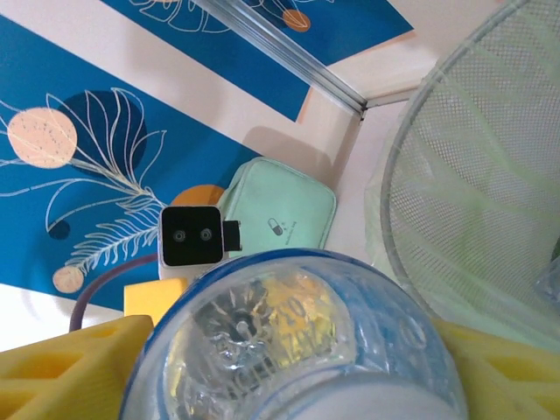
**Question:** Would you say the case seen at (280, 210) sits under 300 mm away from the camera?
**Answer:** nope

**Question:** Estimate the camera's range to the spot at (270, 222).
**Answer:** The spot at (270, 222) sits about 696 mm away.

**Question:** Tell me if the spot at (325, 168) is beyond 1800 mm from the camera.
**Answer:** nope

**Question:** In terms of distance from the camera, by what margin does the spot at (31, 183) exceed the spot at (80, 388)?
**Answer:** It's 525 mm deeper.

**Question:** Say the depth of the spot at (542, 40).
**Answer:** Somewhere near 252 mm.

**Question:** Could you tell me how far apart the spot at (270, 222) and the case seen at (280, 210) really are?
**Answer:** 33 mm

